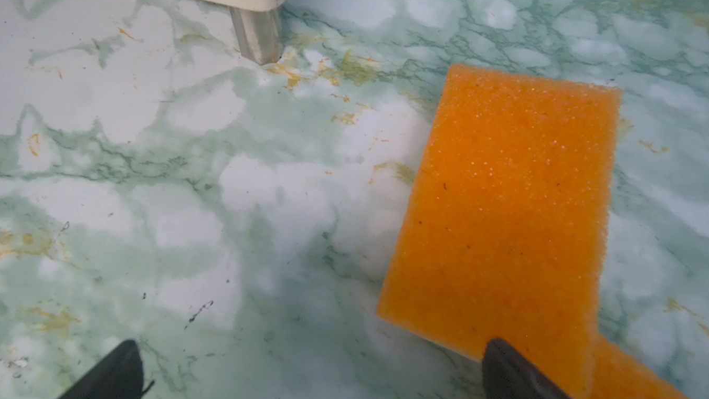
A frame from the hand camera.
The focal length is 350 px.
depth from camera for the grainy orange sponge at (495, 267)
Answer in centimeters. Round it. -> Approx. 13 cm
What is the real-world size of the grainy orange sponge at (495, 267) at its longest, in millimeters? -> Approx. 111 mm
